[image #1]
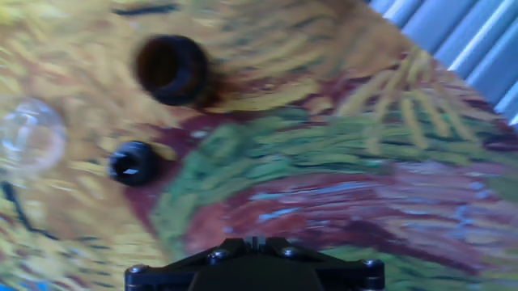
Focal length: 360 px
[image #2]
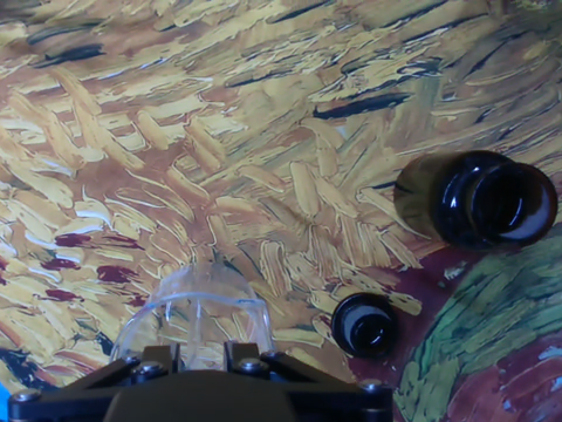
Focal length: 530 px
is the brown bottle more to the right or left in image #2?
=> Right
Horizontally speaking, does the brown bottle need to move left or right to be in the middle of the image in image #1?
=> Right
